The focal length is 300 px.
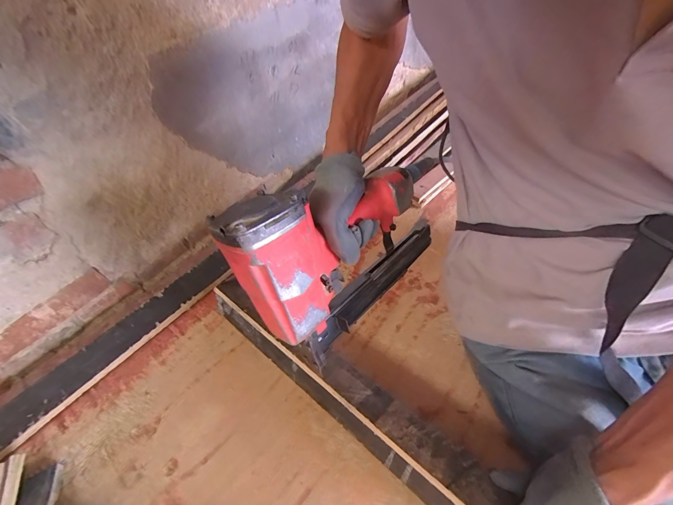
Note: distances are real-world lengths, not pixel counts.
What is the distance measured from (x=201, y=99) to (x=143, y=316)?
429 millimetres

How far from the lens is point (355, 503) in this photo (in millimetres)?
356

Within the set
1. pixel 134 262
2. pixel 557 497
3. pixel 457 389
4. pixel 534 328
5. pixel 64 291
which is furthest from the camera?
pixel 134 262

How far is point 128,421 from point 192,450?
0.121 m

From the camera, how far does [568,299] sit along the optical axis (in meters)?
0.316

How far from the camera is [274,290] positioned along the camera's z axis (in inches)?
10.84

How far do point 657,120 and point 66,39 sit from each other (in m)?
0.632

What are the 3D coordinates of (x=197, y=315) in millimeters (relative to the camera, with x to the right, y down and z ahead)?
(-257, 116, 554)

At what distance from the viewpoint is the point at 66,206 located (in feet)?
1.602

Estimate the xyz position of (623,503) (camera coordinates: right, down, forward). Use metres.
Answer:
(0.209, 0.183, 0.218)

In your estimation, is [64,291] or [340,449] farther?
[64,291]

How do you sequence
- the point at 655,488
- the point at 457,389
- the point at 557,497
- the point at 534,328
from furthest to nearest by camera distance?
the point at 457,389, the point at 534,328, the point at 557,497, the point at 655,488

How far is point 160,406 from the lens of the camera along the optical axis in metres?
0.452

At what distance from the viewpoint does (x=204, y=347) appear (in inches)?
19.87

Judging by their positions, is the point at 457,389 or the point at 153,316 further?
the point at 153,316

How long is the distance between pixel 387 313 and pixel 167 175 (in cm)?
49.4

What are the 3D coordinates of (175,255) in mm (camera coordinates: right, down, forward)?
(-372, 7, 694)

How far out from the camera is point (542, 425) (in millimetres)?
331

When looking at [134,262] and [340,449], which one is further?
[134,262]

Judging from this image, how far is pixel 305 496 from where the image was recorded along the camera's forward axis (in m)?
0.366

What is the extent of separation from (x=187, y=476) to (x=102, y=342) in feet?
0.915

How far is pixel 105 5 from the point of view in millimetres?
420

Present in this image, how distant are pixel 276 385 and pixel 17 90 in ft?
1.711
